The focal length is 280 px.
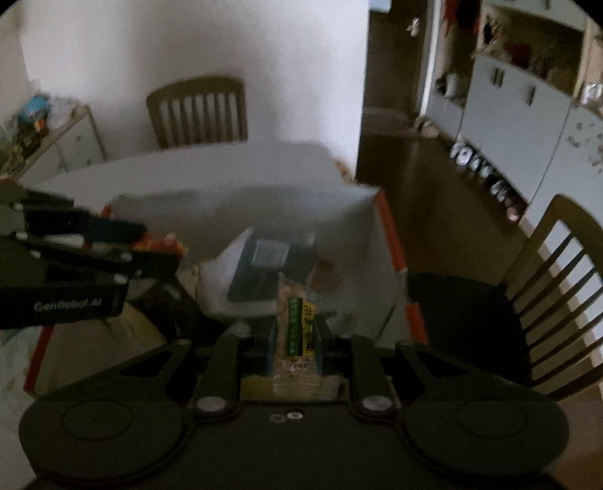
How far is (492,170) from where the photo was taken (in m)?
1.70

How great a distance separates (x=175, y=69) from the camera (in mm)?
889

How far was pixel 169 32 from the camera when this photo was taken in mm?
754

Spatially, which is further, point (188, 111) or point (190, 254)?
point (188, 111)

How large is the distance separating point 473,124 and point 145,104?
221.8 cm

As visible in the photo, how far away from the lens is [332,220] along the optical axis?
10.27 inches

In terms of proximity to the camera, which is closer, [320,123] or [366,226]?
[366,226]

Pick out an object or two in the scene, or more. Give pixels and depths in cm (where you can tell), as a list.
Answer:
- clear snack pack (298,324)
- dark flat packet (264,271): 20.5 cm

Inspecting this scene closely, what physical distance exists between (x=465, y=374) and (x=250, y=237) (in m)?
0.15

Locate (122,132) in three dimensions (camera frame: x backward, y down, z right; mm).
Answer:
(-1047, -591, -817)

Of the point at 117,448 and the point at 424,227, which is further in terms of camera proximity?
the point at 424,227

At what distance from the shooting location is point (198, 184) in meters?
0.43

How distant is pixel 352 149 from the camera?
1.26m

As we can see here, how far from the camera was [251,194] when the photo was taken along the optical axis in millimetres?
243

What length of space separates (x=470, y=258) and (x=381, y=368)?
1520 millimetres

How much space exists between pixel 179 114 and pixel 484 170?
210.6cm

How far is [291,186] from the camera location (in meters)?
0.24

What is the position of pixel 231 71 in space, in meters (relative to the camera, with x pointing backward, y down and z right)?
(-0.937, -0.757, -0.260)
